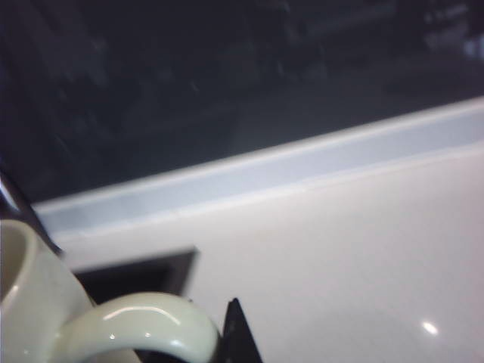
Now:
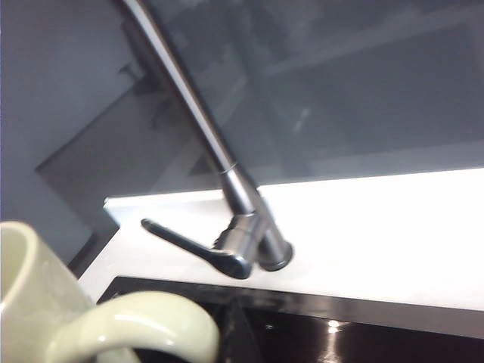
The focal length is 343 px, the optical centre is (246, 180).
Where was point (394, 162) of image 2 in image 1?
[134, 170]
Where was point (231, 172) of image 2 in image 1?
out of view
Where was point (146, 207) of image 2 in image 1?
out of view
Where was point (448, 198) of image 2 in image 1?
[164, 190]
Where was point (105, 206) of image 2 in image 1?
out of view
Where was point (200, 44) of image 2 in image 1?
out of view
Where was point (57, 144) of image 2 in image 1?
out of view
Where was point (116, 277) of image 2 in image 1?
out of view
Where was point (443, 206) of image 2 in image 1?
[164, 198]
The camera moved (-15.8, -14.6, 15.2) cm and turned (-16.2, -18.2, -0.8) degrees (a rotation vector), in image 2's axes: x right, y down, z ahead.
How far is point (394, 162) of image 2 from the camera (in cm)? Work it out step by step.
Same point in image 1: (134, 170)
Lens distortion: small
With the camera's turn undone = (134, 170) rotated by (16.2, 18.2, 0.8) degrees = (246, 71)
Parallax in x = 246 - 394 = -148 px
Pixels from centre = 246 - 246 = 0 px
Depth = (focal length × move right - pixels from centre × move ahead) / parallax = (343 × (-15.8) - 0 × 15.2) / (-148) = (-5419.4 - 0) / (-148) = -5419.4 / (-148) = 36.6 cm
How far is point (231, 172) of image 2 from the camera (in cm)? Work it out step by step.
Same point in image 1: out of view, so can't triangulate
Estimated depth ≈ 35.2 cm
